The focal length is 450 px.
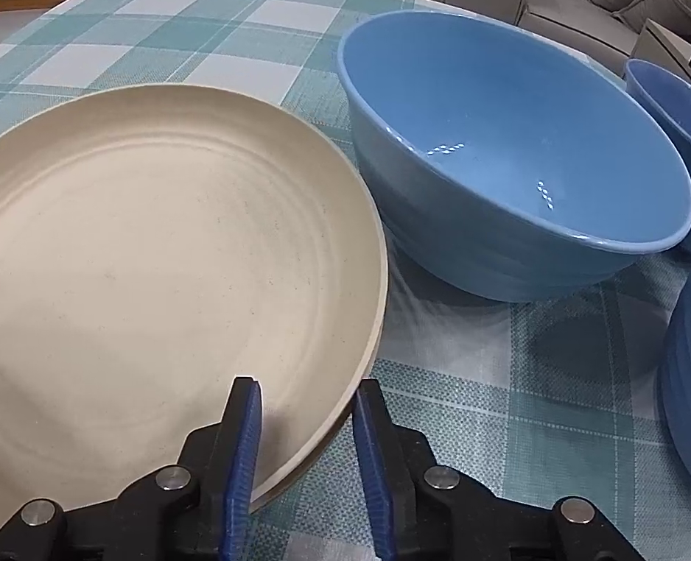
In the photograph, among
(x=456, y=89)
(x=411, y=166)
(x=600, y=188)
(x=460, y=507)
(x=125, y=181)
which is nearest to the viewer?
(x=460, y=507)

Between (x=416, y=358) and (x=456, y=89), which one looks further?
(x=456, y=89)

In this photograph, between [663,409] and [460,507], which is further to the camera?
[663,409]

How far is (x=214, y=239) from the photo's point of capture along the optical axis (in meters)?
0.177

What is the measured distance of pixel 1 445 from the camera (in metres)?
0.119

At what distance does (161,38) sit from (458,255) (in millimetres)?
335

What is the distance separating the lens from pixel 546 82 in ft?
0.735

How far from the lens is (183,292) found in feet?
0.542

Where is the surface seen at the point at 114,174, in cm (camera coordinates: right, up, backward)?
(-10.8, 5.0, -18.9)

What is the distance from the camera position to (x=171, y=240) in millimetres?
176

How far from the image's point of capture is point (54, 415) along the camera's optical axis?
0.133m

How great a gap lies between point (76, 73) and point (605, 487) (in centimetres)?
44.0

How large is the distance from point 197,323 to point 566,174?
0.680 feet

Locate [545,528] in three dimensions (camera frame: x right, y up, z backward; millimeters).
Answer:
(37, -44, -67)

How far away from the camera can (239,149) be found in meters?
0.196

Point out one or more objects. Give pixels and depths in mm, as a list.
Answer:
- table (482, 423): 175 mm

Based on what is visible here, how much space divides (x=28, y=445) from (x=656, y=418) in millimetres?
282

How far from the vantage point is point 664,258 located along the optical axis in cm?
26.1
